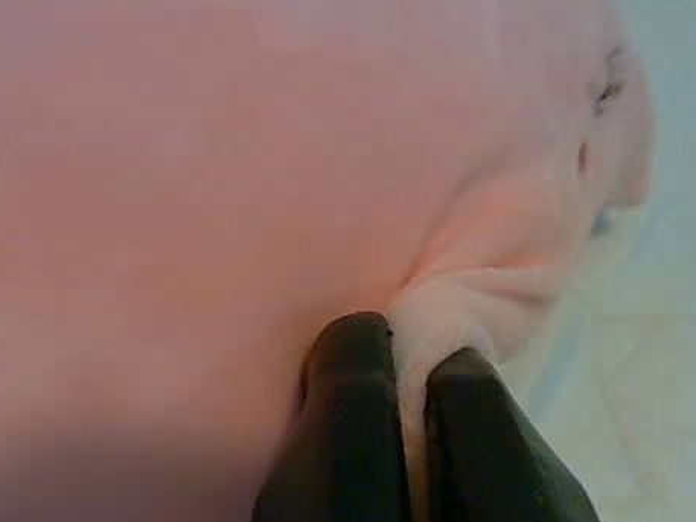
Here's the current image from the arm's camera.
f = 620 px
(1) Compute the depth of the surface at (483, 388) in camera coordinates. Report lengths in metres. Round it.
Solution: ~0.07 metres
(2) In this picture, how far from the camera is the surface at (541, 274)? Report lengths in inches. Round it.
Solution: ~5 inches
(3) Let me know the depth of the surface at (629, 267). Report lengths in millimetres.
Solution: ~302 millimetres
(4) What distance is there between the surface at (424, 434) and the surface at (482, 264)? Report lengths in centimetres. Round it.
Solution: ~5 centimetres
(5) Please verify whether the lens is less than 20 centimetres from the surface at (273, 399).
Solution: yes
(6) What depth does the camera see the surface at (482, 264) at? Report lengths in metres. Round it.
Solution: ~0.11 metres
